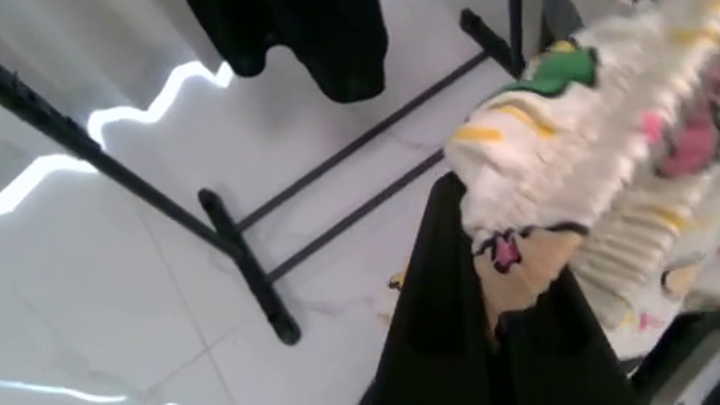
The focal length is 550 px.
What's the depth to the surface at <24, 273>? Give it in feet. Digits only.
4.1
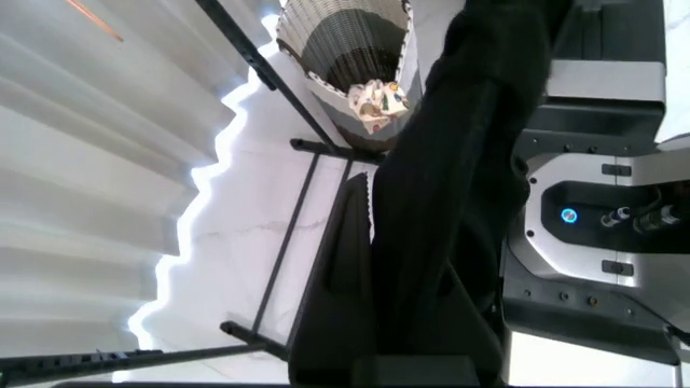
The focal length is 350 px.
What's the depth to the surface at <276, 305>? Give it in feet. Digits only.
3.8
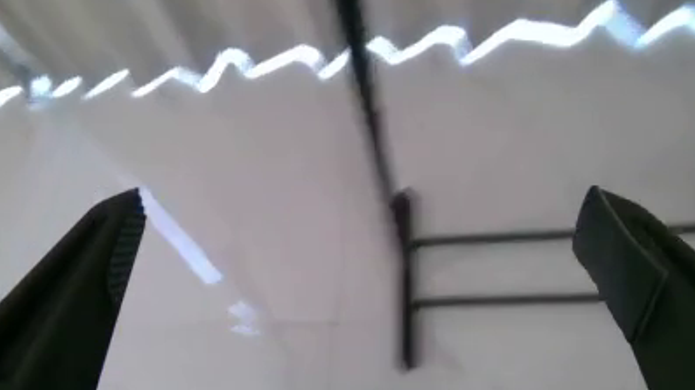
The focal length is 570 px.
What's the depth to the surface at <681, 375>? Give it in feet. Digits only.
0.6
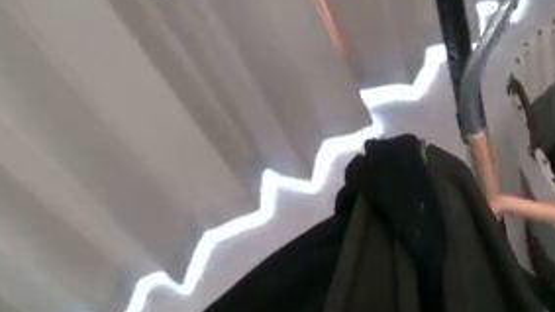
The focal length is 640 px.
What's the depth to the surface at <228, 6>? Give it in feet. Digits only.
4.5
